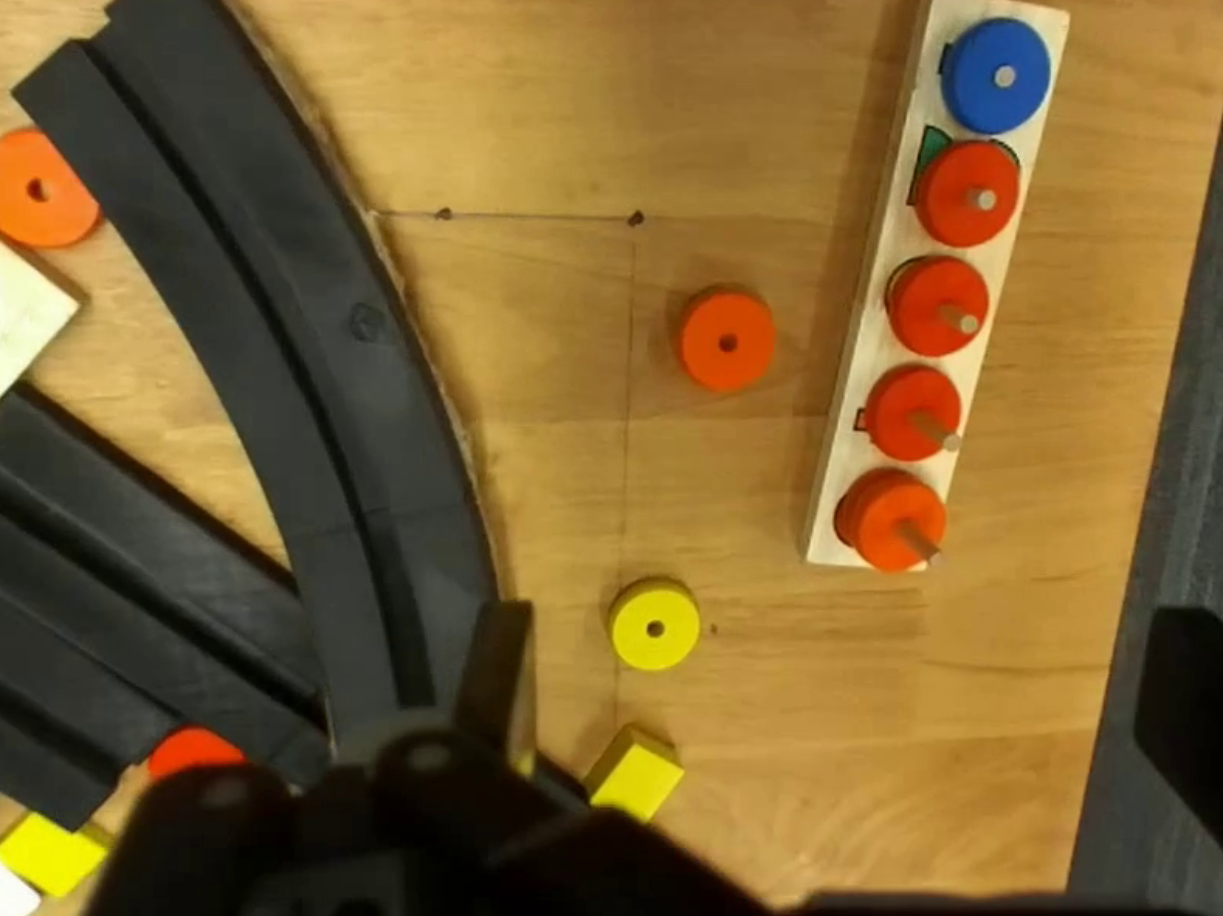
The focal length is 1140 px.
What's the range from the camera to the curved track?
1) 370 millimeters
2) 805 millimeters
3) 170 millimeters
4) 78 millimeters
1
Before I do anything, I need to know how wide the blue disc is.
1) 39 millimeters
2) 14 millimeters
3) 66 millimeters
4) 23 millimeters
1
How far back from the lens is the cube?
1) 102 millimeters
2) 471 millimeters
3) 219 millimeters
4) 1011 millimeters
2
